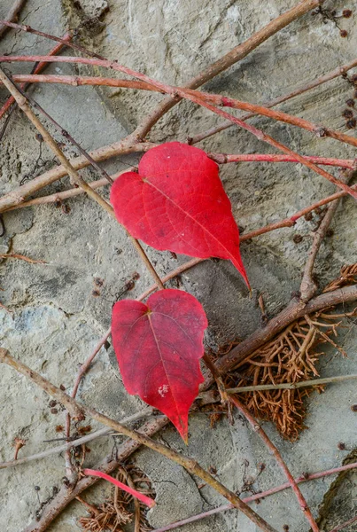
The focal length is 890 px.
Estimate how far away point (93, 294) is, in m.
0.389
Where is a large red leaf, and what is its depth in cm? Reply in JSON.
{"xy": [161, 351], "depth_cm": 32.5}
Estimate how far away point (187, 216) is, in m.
0.314
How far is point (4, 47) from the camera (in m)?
0.380
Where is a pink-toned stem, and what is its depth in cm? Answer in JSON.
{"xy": [277, 459], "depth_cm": 35.8}
